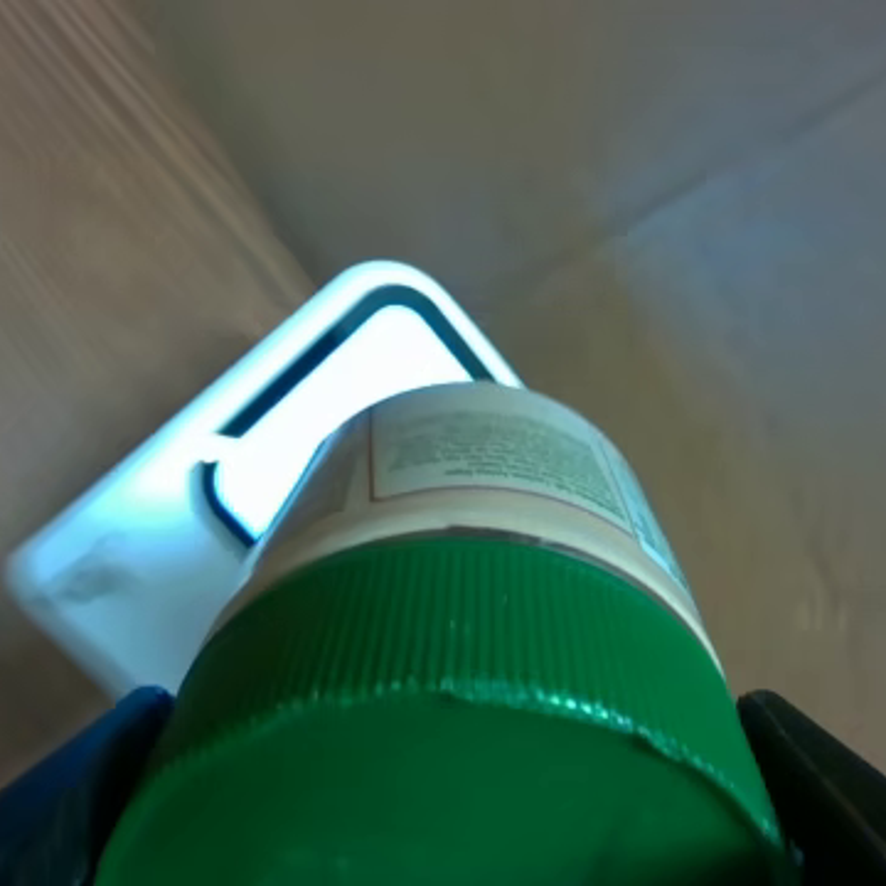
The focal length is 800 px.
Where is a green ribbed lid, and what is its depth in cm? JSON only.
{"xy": [456, 722], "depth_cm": 6.5}
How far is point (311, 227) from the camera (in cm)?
31.0
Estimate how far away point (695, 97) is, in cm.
21.5
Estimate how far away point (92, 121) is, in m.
0.271
